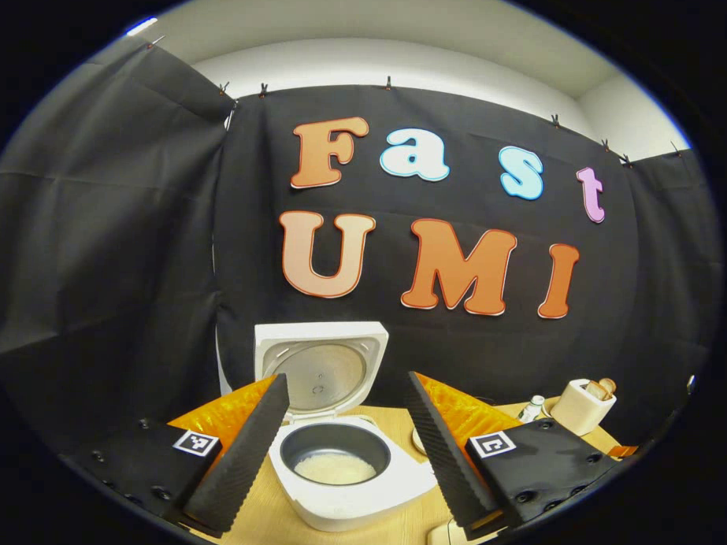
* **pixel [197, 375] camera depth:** 0.72m.
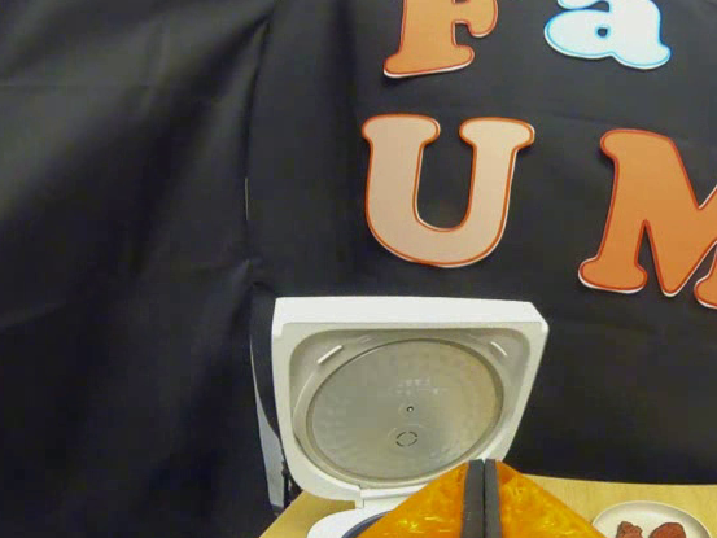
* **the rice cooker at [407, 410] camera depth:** 0.34m.
